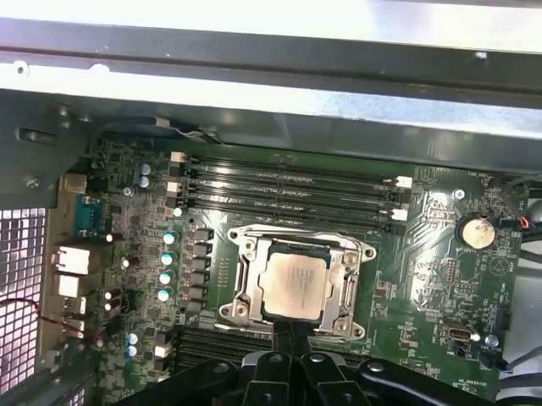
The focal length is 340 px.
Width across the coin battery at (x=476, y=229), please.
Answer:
2.4 centimeters
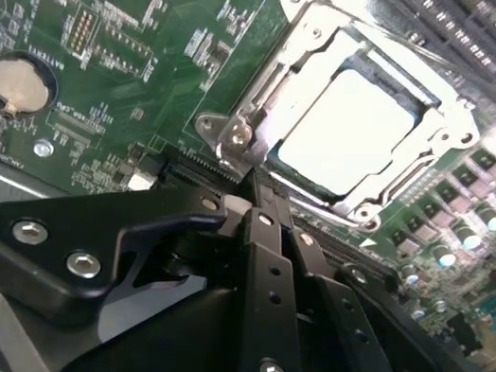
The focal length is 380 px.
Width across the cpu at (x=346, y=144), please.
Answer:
4.5 centimeters
